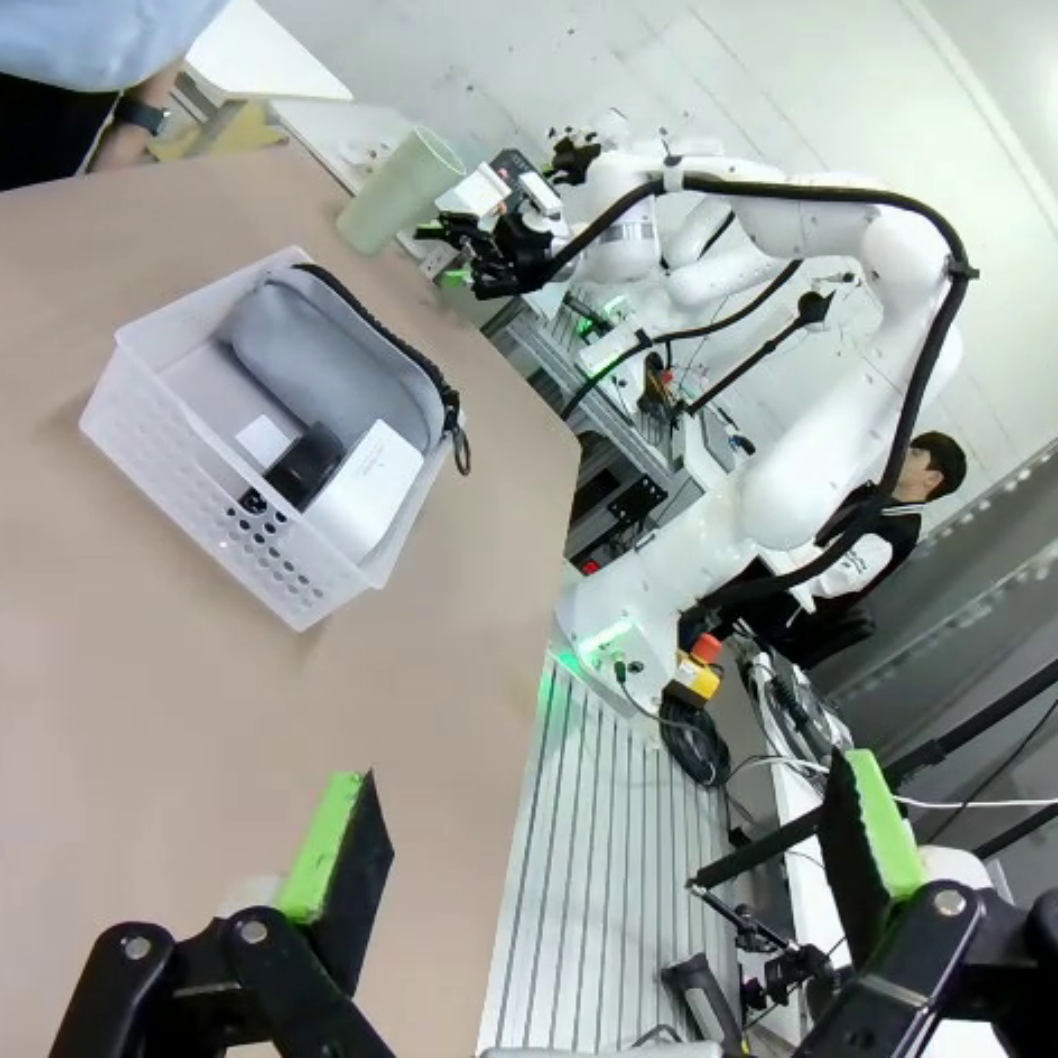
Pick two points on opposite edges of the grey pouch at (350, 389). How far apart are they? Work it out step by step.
Actual span ≈ 9.0 cm
Edges: (321, 423), (396, 337)
Apparent span = √((396 - 321)² + (423 - 337)²) = 114 px
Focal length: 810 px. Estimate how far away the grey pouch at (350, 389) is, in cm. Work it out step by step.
Depth = focal length · actual span / apparent span = 810 · 9.0 / 114 = 63.9 cm
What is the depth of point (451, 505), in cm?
75.3
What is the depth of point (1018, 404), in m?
3.242
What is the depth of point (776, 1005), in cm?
83.3
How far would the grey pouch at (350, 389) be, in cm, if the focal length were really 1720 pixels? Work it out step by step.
Depth = focal length · actual span / apparent span = 1720 · 9.0 / 114 = 135.8 cm
